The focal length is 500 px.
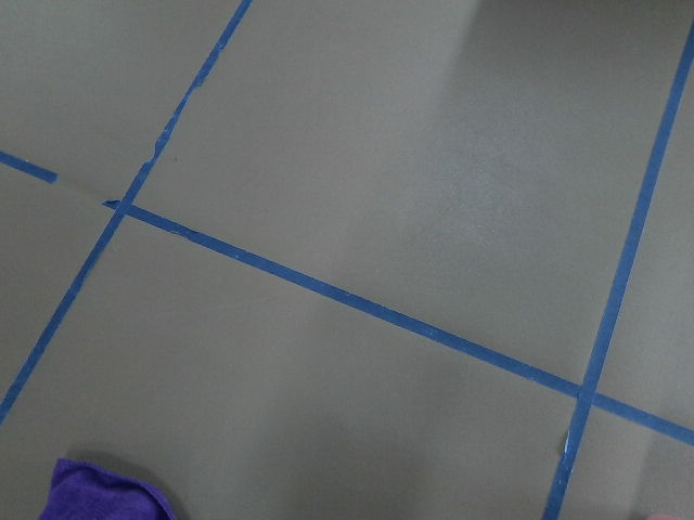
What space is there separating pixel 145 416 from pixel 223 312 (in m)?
0.097

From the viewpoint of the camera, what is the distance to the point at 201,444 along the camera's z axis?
14.72 inches

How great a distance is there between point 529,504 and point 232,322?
0.255m

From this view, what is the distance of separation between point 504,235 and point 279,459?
0.808 feet

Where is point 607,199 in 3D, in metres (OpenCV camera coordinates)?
(0.212, -0.048, 0.410)

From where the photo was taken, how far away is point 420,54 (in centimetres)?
46.0

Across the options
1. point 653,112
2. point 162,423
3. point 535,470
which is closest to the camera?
point 535,470

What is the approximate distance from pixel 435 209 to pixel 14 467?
0.382 m

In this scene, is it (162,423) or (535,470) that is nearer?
(535,470)

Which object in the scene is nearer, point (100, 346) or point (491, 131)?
point (100, 346)

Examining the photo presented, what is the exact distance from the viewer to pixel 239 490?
1.192ft

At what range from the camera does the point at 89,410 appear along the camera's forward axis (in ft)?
1.264

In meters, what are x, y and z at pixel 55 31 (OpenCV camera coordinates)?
(-0.289, -0.224, 0.493)

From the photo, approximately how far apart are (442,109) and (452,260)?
13.8cm

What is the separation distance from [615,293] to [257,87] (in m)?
0.351

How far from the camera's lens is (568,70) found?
17.52 inches

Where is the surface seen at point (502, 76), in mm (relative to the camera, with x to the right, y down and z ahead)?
(138, -163, 448)

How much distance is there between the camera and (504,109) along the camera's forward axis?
438 millimetres

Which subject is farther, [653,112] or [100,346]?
[653,112]

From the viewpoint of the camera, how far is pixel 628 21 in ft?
1.497

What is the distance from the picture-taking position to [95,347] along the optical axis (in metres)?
0.399

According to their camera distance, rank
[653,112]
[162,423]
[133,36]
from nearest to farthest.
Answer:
[162,423], [653,112], [133,36]

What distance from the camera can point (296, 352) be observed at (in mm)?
390
